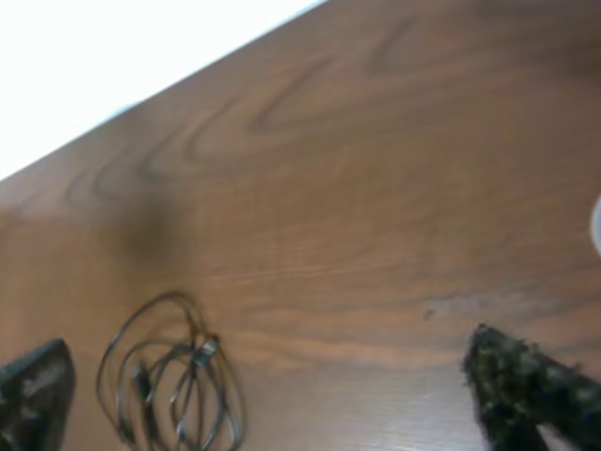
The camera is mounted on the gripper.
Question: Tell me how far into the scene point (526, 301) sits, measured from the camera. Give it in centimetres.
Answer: ~29 cm

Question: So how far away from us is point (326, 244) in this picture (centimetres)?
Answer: ~37 cm

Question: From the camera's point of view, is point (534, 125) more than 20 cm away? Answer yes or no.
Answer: yes

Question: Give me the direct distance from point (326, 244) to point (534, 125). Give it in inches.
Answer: ~7 in

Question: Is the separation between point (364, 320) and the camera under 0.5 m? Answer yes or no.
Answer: yes

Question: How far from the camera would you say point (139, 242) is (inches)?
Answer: ~20 in

